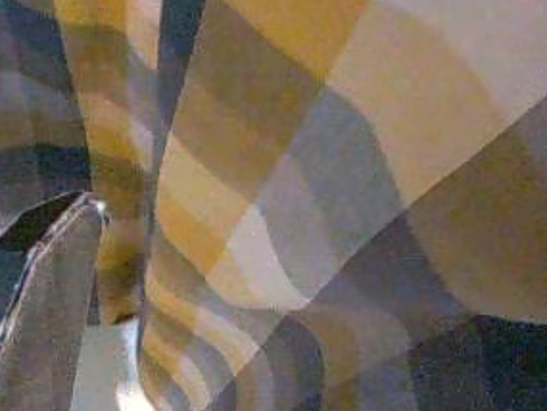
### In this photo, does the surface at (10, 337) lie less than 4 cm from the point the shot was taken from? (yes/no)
No.

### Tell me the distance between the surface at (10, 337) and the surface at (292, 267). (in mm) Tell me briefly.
Measured in 3D, the distance from the surface at (10, 337) to the surface at (292, 267) is 147 mm.

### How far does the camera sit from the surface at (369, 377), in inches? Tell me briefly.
Seen from the camera, the surface at (369, 377) lies at a depth of 8.9 in.

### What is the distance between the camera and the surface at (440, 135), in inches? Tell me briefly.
The distance from the camera to the surface at (440, 135) is 5.1 in.

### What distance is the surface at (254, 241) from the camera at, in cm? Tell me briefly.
Measured from the camera, the surface at (254, 241) is 23.3 cm away.

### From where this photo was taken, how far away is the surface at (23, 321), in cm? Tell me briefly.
The surface at (23, 321) is at a depth of 8.1 cm.

